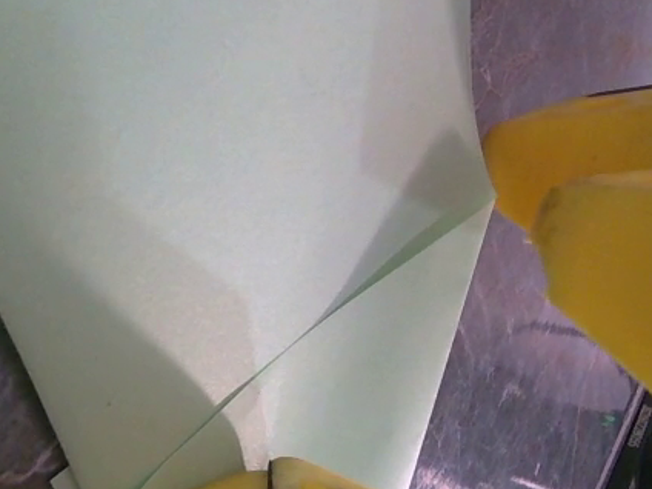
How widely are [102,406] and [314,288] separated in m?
0.043

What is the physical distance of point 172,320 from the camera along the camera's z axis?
0.078 metres

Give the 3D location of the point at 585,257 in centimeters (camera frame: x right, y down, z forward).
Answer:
(3.5, 0.2, 8.5)

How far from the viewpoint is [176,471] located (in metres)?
0.080

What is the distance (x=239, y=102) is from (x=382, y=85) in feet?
0.127

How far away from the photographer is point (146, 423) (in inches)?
2.98

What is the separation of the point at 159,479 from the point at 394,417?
6.3cm

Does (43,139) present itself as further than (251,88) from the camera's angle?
No

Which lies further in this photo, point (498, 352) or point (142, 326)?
point (498, 352)

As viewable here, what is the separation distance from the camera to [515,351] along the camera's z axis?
19.5 centimetres

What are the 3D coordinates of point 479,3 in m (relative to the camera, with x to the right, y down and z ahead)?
(0.036, -0.057, 0.150)

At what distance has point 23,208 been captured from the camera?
2.41 inches

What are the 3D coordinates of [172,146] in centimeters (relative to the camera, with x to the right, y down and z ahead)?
(-2.0, -1.2, 7.6)

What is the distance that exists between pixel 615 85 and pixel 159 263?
0.249m

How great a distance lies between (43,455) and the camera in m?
0.066

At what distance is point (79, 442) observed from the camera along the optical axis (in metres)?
0.068

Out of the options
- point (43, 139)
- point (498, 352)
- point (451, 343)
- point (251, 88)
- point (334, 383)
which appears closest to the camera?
point (43, 139)

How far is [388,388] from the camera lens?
12.5 cm

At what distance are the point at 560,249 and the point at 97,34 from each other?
6.7 cm

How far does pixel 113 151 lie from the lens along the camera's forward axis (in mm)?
69

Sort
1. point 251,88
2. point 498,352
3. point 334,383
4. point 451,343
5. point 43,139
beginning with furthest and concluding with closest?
point 498,352
point 451,343
point 334,383
point 251,88
point 43,139

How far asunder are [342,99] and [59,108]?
53 mm

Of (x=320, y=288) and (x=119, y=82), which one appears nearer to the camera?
(x=119, y=82)
